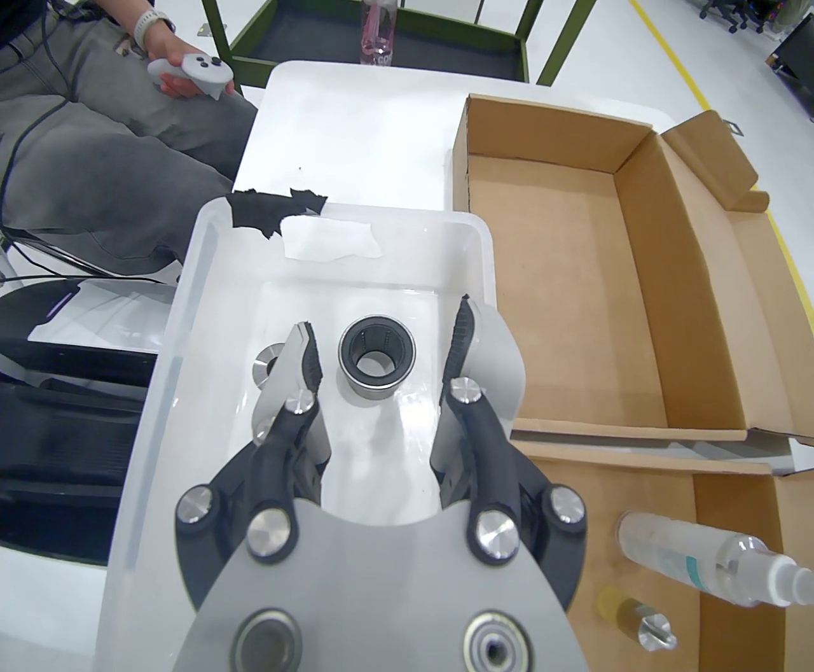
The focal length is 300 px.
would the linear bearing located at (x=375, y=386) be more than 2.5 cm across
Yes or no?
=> yes
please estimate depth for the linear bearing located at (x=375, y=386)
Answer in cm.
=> Looks like 19.5 cm.
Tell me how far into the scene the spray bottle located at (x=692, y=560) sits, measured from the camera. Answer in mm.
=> About 164 mm.
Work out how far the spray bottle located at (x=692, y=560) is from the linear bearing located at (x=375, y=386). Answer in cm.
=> ~22.5 cm
